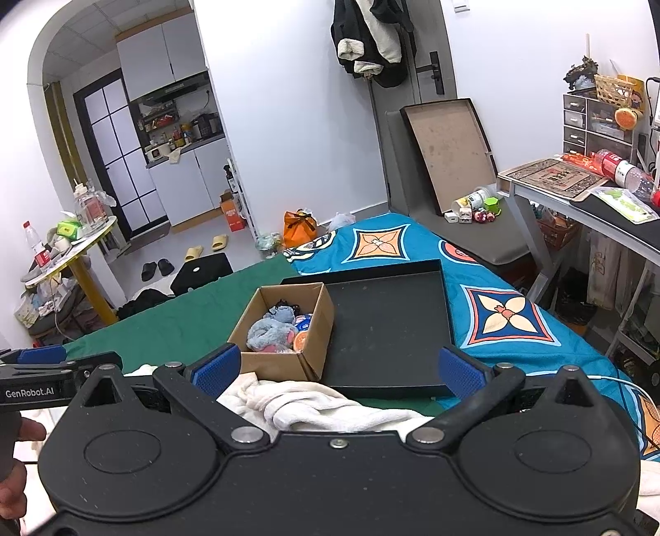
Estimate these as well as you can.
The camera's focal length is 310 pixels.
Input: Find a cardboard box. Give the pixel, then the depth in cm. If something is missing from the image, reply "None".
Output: (x=272, y=364), 47 cm
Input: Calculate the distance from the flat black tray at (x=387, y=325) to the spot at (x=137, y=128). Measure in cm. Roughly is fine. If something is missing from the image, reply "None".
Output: 321
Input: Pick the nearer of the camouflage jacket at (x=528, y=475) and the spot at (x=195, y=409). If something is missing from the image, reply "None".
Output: None
